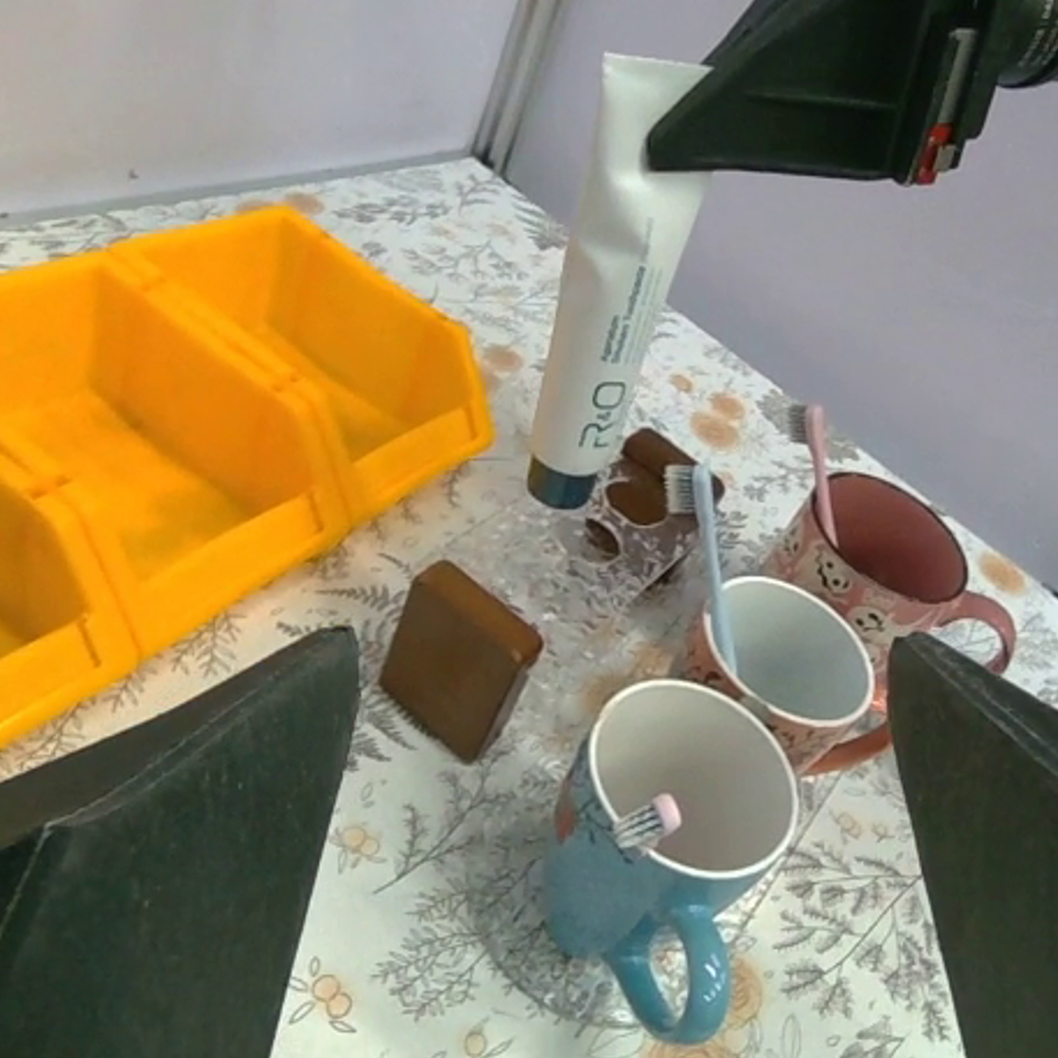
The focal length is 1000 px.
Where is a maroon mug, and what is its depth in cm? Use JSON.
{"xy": [876, 586], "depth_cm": 45.8}
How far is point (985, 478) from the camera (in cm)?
82.8
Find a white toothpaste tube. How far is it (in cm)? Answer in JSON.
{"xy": [637, 200], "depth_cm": 32.3}
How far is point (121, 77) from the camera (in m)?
0.623
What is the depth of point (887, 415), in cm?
85.4
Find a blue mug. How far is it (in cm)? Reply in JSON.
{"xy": [679, 741], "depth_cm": 39.5}
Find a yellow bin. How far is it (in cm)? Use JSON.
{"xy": [17, 605], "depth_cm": 40.2}
